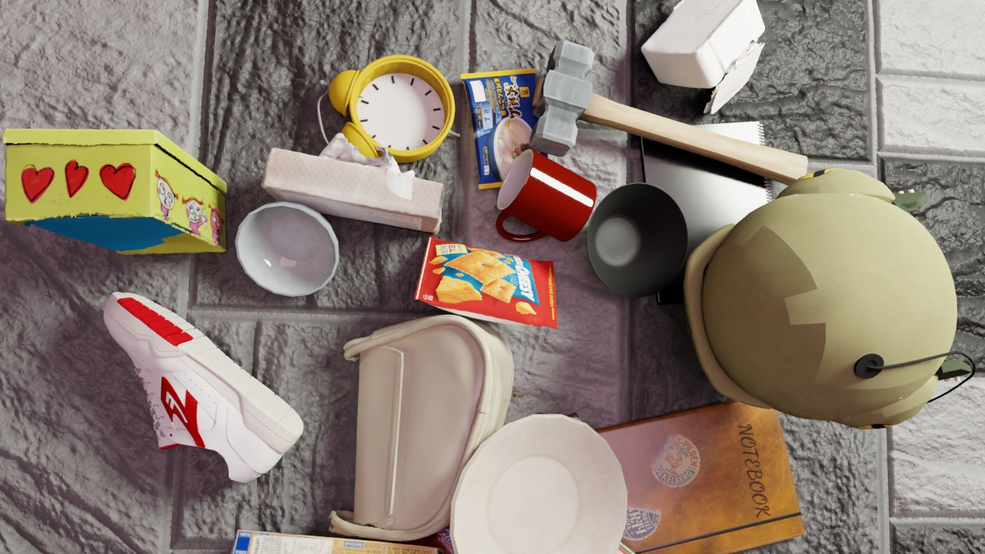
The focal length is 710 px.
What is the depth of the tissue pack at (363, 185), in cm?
74.3
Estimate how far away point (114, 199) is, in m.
0.619
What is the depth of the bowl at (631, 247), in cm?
78.7
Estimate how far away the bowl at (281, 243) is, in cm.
74.6
